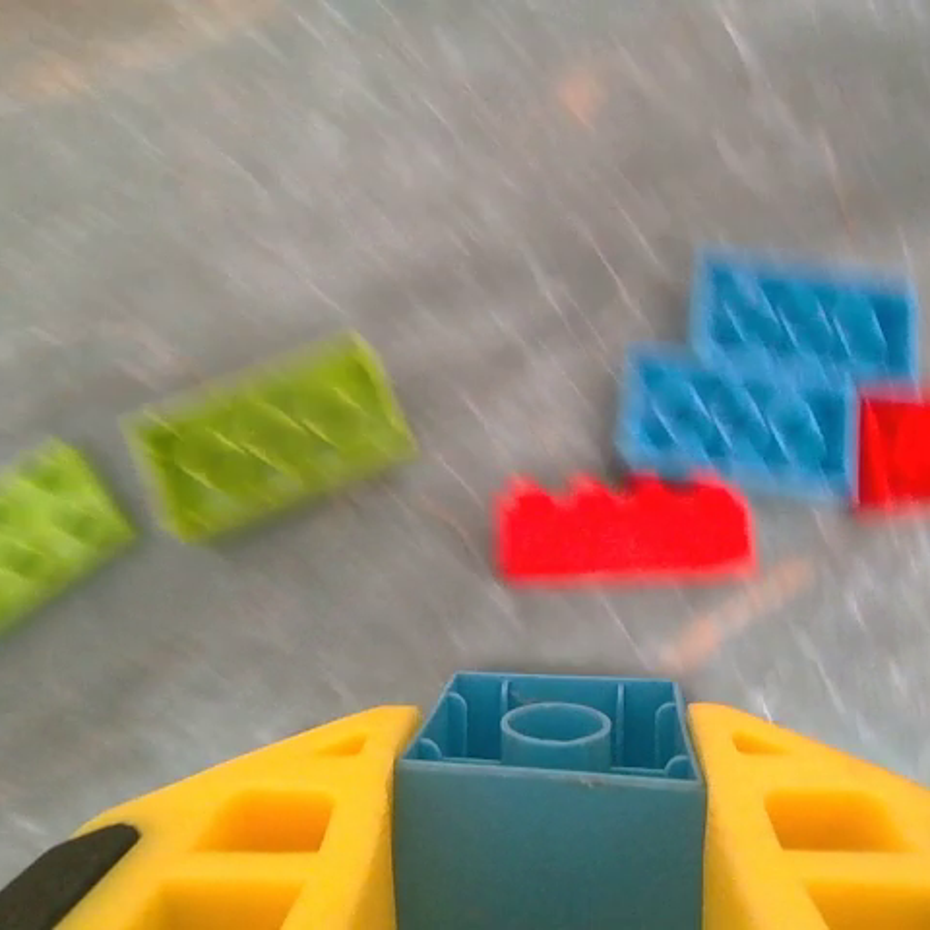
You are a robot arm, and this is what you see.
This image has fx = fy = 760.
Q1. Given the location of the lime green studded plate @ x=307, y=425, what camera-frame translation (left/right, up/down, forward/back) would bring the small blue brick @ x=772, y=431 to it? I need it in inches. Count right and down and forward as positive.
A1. -4.9, 0.0, -0.4

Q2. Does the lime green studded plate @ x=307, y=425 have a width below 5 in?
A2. yes

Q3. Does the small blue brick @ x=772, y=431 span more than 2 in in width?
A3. no

